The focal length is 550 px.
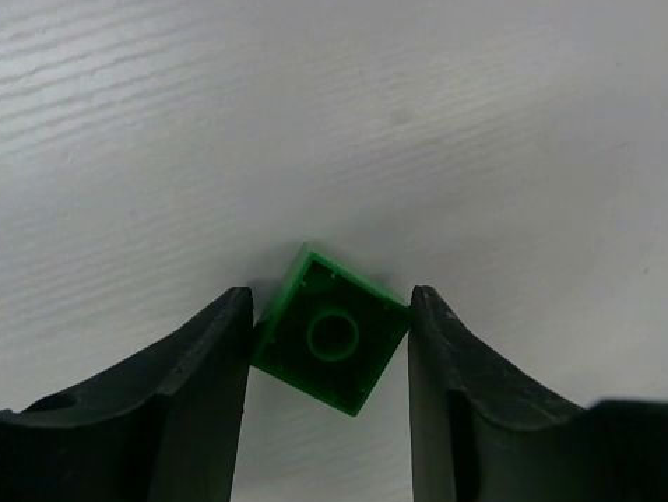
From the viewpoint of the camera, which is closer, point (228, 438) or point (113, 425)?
point (113, 425)

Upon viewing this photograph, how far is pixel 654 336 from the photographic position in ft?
0.56

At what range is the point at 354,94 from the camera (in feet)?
0.47

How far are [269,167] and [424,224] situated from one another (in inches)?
1.79

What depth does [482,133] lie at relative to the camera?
0.491ft

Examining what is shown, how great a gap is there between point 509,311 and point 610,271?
3.4 centimetres

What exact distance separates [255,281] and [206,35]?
0.211 feet

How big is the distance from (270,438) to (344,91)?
99 millimetres

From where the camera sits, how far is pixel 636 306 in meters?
0.17

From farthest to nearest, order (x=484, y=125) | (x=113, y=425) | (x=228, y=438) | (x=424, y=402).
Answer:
(x=484, y=125), (x=228, y=438), (x=424, y=402), (x=113, y=425)

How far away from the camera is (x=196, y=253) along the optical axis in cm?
14.5

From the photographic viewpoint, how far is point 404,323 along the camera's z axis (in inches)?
5.60

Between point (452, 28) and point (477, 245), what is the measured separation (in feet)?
0.20

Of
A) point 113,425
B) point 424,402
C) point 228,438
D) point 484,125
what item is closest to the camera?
point 113,425

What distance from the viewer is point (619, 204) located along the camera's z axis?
0.523 ft

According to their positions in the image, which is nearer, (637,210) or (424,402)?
(424,402)

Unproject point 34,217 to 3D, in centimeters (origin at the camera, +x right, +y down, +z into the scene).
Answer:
(-7.6, -0.9, 13.8)

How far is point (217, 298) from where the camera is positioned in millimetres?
136

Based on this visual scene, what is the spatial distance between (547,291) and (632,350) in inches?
1.45

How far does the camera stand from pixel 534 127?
151 mm

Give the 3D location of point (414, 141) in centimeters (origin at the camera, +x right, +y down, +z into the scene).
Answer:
(2.2, -3.0, 14.7)

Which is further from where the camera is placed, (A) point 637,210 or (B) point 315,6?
(A) point 637,210

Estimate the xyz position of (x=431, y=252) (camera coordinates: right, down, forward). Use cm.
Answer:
(2.7, 0.0, 15.4)
